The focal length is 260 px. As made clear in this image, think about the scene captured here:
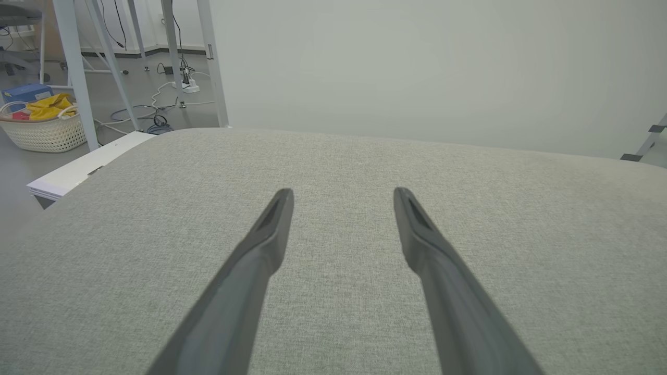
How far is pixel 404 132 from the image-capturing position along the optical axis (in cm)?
69.5

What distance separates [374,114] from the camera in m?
0.675

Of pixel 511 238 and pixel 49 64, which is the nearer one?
pixel 511 238

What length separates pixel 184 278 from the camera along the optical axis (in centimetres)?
20.8

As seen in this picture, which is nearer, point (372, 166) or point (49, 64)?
point (372, 166)

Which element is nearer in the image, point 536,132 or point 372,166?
point 372,166

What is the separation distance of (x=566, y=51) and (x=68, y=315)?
2.955 feet

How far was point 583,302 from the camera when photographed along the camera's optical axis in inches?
8.06

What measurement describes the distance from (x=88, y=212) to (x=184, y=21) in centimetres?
242.5

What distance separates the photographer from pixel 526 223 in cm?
27.8

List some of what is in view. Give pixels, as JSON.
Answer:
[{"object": "pale woven basket", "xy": [45, 137]}]

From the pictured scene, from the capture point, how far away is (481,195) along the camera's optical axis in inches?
12.45

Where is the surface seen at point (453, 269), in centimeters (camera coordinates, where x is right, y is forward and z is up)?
(3.3, 6.9, -2.5)

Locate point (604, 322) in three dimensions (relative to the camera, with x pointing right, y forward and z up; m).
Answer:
(0.223, 0.191, -0.118)

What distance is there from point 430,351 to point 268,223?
0.545 ft

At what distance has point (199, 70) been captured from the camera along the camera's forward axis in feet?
6.761

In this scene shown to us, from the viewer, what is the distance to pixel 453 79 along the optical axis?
604mm

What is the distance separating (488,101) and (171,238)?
0.712 meters
